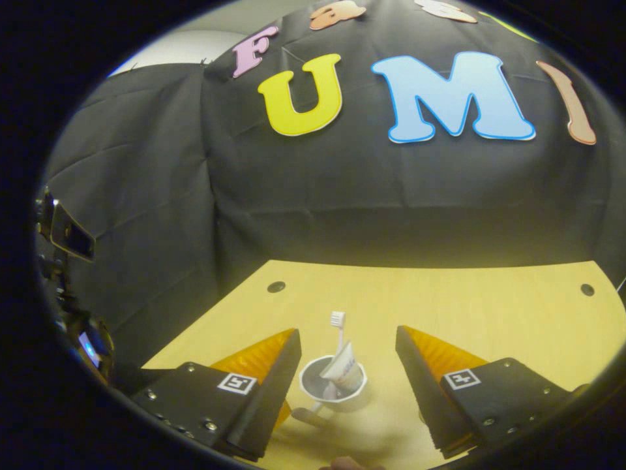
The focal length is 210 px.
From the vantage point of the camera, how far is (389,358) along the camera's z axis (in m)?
0.27

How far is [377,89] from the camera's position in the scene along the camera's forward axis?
0.40m

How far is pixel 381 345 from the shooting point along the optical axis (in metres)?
0.30

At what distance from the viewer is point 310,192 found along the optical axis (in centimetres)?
63.7

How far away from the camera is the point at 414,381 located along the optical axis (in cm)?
8.1

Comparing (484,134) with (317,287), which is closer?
(484,134)

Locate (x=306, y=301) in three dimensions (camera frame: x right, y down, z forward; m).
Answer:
(-0.019, 0.183, 0.485)

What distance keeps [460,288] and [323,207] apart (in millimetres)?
457

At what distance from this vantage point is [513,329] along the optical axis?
0.665ft

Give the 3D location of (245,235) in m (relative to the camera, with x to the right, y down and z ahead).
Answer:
(-0.296, 0.003, 0.882)

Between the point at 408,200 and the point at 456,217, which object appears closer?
the point at 456,217

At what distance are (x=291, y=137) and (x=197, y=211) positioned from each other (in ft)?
1.84

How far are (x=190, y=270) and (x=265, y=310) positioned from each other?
550 millimetres

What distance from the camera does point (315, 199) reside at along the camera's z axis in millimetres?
636

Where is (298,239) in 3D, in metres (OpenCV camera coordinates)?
(-0.049, 0.017, 0.731)

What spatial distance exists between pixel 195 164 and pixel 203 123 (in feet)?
0.79

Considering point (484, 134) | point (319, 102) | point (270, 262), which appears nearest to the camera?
point (484, 134)

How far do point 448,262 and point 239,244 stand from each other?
837mm

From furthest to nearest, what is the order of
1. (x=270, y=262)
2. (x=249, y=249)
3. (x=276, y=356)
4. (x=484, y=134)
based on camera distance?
(x=249, y=249), (x=270, y=262), (x=484, y=134), (x=276, y=356)

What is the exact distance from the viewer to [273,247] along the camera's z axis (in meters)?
0.82

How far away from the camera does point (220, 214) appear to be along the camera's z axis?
93.2 cm

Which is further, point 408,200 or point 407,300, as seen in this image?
point 408,200

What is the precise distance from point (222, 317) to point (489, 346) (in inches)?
23.37
